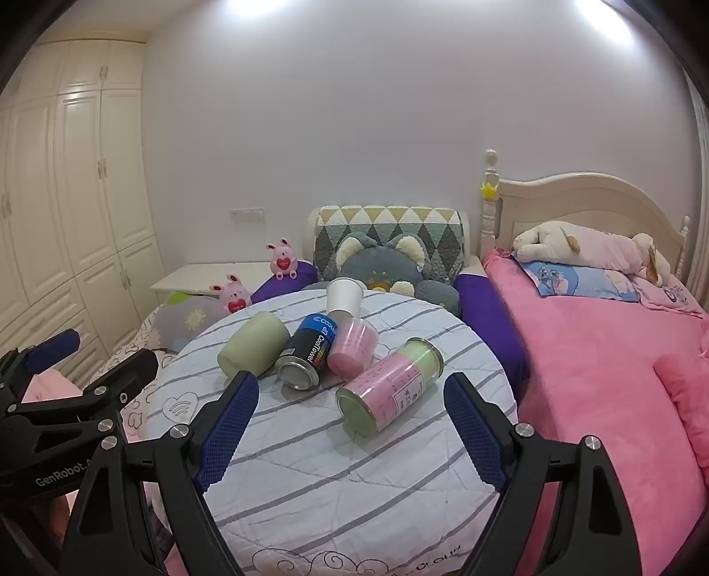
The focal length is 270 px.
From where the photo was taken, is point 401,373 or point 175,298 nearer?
point 401,373

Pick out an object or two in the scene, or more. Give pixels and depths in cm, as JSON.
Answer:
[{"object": "blue can", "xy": [308, 355], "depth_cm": 34.3}, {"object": "pale green cup", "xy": [253, 346], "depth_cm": 36.4}, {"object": "pink-and-green cup", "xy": [390, 386], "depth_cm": 28.0}, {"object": "round tabletop", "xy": [337, 479], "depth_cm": 23.7}, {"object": "white paper cup", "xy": [344, 296], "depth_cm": 48.0}, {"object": "pink cup", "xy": [352, 348], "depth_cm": 35.9}]

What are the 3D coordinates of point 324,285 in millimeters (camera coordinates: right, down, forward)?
(-107, -75, 1088)

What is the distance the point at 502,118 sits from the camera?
0.883 metres

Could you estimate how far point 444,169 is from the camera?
1.081 meters

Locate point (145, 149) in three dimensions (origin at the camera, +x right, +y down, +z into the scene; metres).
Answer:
(-1.483, -1.115, 1.315)

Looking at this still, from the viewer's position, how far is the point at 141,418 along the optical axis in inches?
28.79

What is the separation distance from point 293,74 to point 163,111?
999 millimetres

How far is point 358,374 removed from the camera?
0.359 m

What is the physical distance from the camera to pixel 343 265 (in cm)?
108.1

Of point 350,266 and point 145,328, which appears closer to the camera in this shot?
point 350,266

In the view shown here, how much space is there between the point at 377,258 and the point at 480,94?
922 millimetres

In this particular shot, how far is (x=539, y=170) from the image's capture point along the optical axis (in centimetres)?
94.9

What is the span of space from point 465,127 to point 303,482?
1.330m

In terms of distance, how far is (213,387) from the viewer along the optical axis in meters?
0.356

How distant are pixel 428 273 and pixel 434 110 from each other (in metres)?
0.747

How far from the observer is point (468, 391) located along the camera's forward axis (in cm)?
9.5

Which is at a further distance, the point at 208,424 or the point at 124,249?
the point at 124,249
